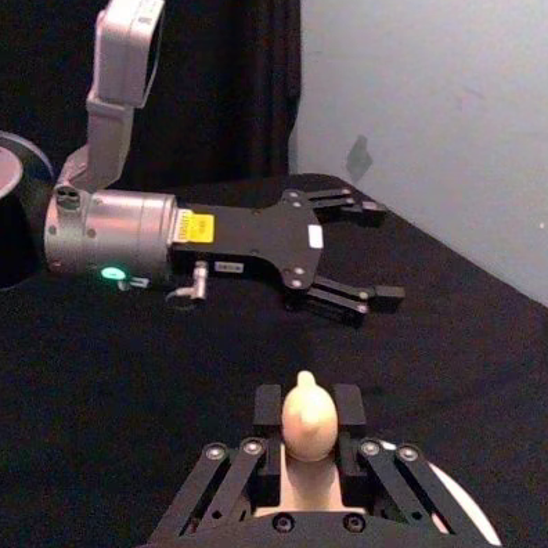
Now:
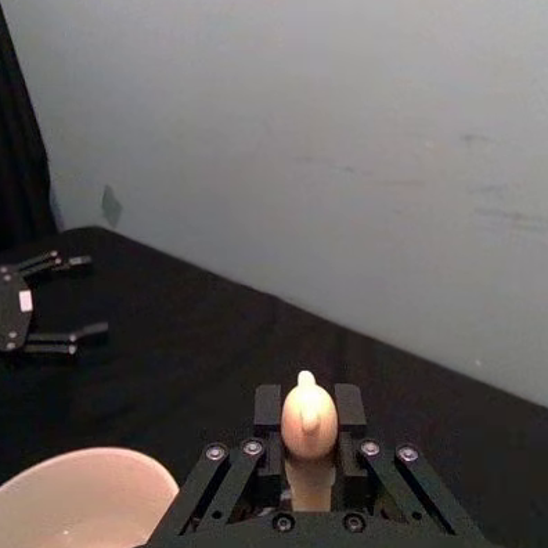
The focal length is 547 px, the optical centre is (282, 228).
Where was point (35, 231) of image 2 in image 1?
[270, 167]
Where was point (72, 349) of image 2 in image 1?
[362, 308]
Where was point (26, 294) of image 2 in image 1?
[316, 228]
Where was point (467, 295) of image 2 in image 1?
out of view
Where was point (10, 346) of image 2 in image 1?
[296, 284]
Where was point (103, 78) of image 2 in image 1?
[397, 16]
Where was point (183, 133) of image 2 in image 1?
[485, 92]
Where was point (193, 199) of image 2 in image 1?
[470, 171]
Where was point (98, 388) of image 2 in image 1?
[340, 353]
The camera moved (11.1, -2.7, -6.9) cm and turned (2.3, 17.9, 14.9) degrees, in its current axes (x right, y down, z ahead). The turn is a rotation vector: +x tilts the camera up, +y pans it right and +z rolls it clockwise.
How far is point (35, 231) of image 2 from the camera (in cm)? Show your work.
Match in image 1: (270, 167)
Lens distortion: small
With the camera's turn undone = (270, 167) rotated by (-2.3, -17.9, -14.9) degrees = (81, 215)
Shift in x = 81 - 35 = 46 px
Pixels from centre = 81 - 282 = -201 px
Depth = (focal length * move right - pixels from centre * move ahead) / shift = (547 * 11.1 - (-201) * (-6.9)) / 46 = (6071.7 - 1386.9) / 46 = 4684.8 / 46 = 101.8 cm
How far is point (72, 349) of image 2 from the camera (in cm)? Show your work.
Match in image 1: (362, 308)
Lens distortion: small
With the camera's turn undone = (362, 308) rotated by (-2.3, -17.9, -14.9) degrees = (213, 329)
Shift in x = 213 - 72 = 141 px
Pixels from centre = 213 - 282 = -69 px
Depth = (focal length * move right - pixels from centre * move ahead) / shift = (547 * 11.1 - (-69) * (-6.9)) / 141 = (6071.7 - 476.1) / 141 = 5595.6 / 141 = 39.7 cm
